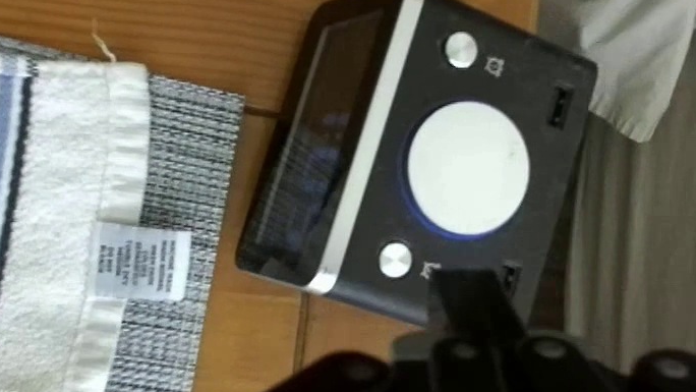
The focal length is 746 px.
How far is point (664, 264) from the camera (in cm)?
55.2
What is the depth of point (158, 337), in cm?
26.0
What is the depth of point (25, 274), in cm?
24.4
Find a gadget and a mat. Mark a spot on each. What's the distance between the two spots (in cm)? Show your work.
Gadget: at (404, 149), depth ≈ 21.0 cm
Mat: at (184, 184), depth ≈ 26.0 cm
Offset in the image plane ≈ 7.2 cm
Depth offset = 26.0 - 21.0 = 5.0 cm
Distance = √(offset in the image plane² + depth offset²) = √(7.2² + 5.0²) = 8.8 cm
